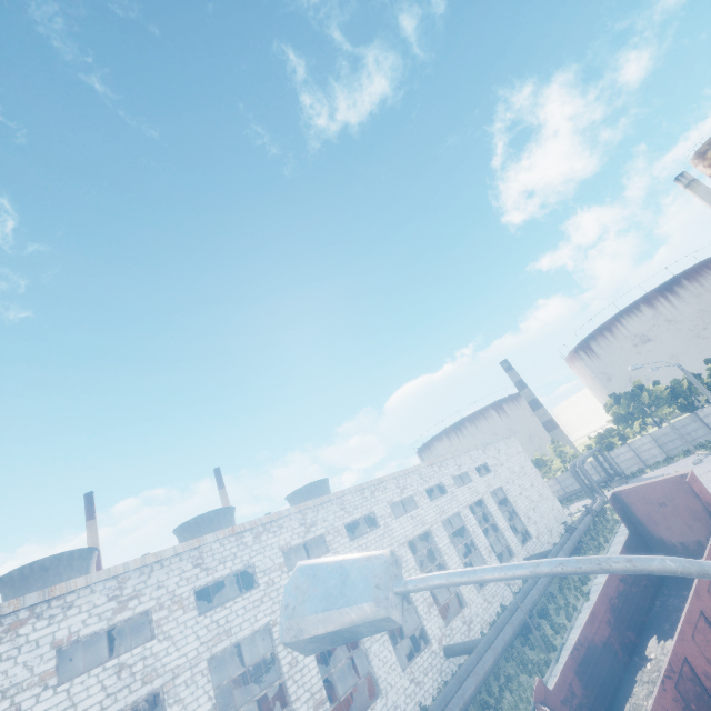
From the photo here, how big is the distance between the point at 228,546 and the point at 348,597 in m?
17.8

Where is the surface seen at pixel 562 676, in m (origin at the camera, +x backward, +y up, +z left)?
(-9.59, -8.64, -5.59)

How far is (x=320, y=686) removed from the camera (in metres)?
15.8

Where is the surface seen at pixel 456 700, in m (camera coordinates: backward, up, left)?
(-14.66, -14.22, -4.14)

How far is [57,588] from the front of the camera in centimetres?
1257

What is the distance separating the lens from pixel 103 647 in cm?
2520

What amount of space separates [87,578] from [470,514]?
26230 mm

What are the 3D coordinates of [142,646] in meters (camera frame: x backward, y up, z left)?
(-13.16, -10.76, 7.88)

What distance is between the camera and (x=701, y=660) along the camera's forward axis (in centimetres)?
754

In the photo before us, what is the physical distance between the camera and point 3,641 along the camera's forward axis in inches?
445

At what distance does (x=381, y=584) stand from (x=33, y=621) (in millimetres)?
16576

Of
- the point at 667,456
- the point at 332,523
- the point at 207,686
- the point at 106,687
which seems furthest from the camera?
the point at 667,456

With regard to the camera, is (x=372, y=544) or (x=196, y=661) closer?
(x=196, y=661)

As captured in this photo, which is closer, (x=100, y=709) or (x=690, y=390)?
(x=100, y=709)

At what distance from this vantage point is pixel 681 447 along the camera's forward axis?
47094 millimetres

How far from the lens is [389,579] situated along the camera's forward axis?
2.11 m

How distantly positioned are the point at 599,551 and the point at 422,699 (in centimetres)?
1757

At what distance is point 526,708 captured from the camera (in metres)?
13.8

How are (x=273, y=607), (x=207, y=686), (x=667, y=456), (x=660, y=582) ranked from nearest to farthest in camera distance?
1. (x=660, y=582)
2. (x=207, y=686)
3. (x=273, y=607)
4. (x=667, y=456)

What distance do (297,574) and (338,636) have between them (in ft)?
1.51

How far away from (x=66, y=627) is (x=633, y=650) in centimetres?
1804

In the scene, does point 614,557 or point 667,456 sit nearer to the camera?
point 614,557

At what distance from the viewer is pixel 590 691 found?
9.47 meters
